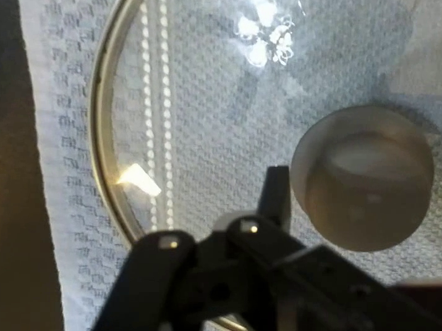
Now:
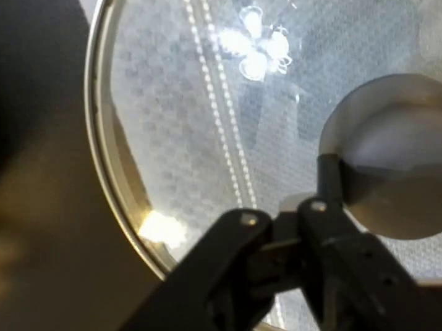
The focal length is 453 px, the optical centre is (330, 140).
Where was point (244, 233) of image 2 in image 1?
on the gripper
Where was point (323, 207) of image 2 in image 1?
on the gripper
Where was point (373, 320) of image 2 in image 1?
on the gripper
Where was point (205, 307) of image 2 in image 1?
on the gripper
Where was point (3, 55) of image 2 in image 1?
out of view
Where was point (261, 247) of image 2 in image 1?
on the gripper
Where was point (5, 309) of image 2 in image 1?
out of view
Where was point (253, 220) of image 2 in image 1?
on the gripper
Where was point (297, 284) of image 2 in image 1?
on the gripper
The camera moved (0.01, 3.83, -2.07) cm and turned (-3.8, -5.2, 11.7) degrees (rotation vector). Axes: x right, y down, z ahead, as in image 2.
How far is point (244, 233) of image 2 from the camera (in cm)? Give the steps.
In image 1: it moves with the camera, so can't triangulate
Depth ~ 11.0 cm
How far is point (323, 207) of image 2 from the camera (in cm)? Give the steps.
In image 1: it moves with the camera, so can't triangulate
Depth ~ 12.3 cm
